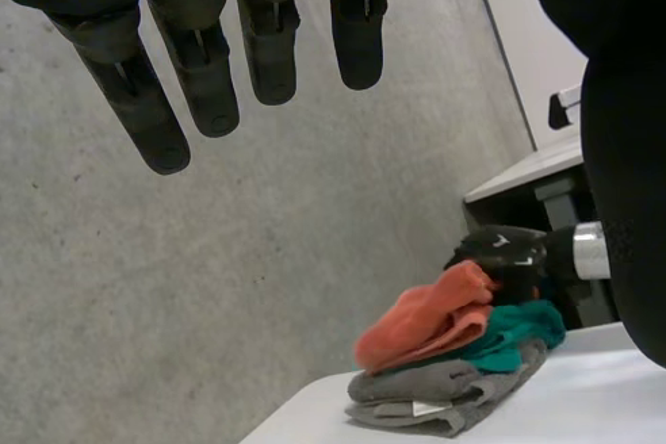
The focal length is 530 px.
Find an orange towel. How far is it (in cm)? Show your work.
Pixel: (441, 317)
Edge pixels: (409, 289), (442, 353)
Size in the image = √((442 - 409)² + (353 - 289)²) = 72 px
Real size ≈ 9.0 cm
Distance = focal length · real size / size in the image = 530 · 9.0 / 72 = 66.2 cm
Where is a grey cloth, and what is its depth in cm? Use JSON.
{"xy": [479, 398], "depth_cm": 57.1}
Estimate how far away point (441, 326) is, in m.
0.619
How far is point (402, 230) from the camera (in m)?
1.395
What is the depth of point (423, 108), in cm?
166.7
